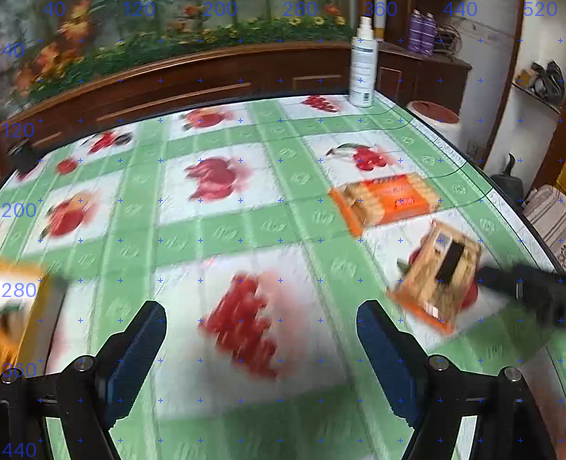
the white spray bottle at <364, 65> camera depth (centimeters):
43.3
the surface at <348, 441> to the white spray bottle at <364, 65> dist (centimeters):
52.3
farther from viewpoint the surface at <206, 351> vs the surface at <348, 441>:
surface at <206, 351>
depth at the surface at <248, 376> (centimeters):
18.3
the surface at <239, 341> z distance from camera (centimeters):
20.1
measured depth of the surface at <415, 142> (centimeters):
40.6
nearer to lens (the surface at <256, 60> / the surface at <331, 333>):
surface at <331, 333>
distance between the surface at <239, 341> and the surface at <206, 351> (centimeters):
2.6
